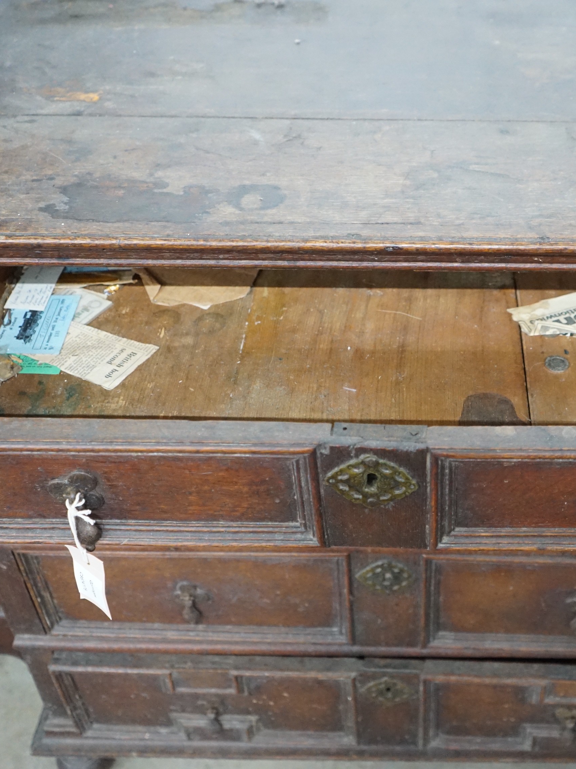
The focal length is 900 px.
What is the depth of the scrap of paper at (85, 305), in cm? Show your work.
Edge pixels: (53, 292), (112, 304)
Actual size ≈ 8.2 cm
Size in the image = √((112 - 53)² + (304 - 292)²) = 60 px
Depth = focal length · actual size / size in the image = 900 · 8.2 / 60 = 123.0 cm
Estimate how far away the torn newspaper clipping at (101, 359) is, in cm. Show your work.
Edge pixels: (30, 355), (157, 347)
Actual size ≈ 16.3 cm
Size in the image = √((157 - 30)² + (355 - 347)²) = 127 px
Depth = focal length · actual size / size in the image = 900 · 16.3 / 127 = 115.5 cm
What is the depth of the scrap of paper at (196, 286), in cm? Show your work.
Edge pixels: (134, 271), (257, 272)
Actual size ≈ 17.4 cm
Size in the image = √((257 - 134)² + (272 - 271)²) = 123 px
Depth = focal length · actual size / size in the image = 900 · 17.4 / 123 = 127.3 cm
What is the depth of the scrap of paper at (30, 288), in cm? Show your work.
Edge pixels: (4, 307), (62, 267)
Actual size ≈ 9.7 cm
Size in the image = √((62 - 4)² + (307 - 267)²) = 70 px
Depth = focal length · actual size / size in the image = 900 · 9.7 / 70 = 124.7 cm
